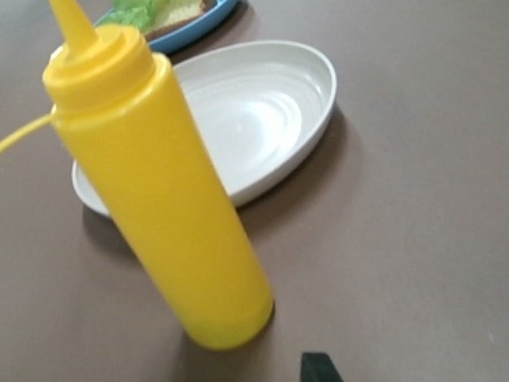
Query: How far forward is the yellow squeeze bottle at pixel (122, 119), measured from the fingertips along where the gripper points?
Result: 1.7 cm.
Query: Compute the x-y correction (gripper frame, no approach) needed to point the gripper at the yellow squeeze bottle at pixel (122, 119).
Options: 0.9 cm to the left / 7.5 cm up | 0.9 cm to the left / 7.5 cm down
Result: 0.9 cm to the left / 7.5 cm up
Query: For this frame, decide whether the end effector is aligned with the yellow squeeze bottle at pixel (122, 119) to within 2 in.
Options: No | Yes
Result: No
